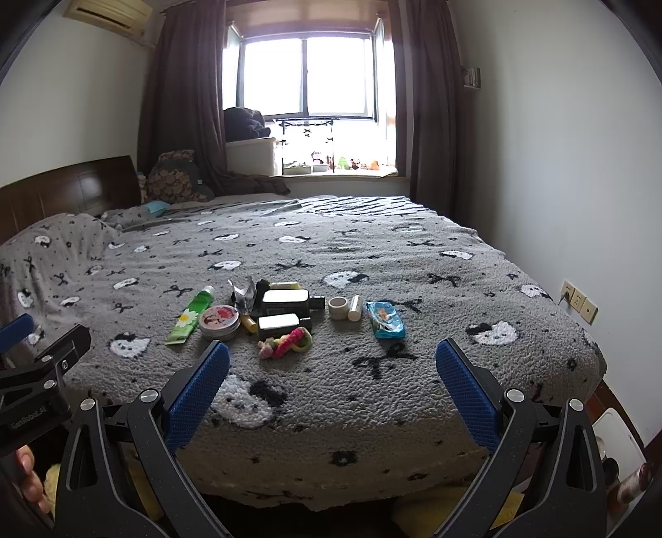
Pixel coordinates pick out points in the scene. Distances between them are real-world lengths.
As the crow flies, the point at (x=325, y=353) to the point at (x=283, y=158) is 1.903 m.
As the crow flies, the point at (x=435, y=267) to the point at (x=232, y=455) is 0.553 m.
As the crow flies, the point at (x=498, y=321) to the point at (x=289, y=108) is 2.562 m.
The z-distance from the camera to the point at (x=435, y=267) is 0.574 m.
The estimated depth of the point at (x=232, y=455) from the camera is 0.225 m.
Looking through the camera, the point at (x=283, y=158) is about 1.890 m away.
